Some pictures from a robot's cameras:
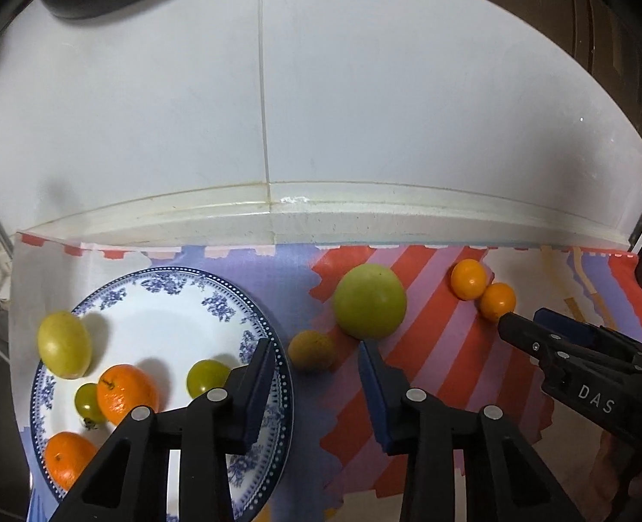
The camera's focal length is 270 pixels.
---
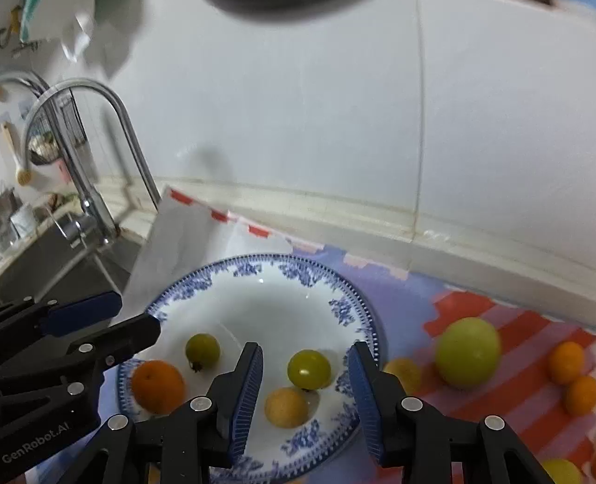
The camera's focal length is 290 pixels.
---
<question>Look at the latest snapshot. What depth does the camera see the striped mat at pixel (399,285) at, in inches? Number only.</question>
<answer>9</answer>
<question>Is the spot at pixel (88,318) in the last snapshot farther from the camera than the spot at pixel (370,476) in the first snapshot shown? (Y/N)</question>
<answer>Y.</answer>
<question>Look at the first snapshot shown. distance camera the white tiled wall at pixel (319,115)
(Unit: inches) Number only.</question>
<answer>7</answer>
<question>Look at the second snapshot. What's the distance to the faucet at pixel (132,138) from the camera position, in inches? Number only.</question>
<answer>8</answer>
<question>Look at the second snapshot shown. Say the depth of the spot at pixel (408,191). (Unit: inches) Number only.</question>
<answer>9</answer>
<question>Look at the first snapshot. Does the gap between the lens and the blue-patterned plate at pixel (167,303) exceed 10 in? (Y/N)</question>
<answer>N.</answer>
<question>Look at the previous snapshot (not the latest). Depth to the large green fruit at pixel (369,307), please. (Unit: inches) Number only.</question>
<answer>6</answer>
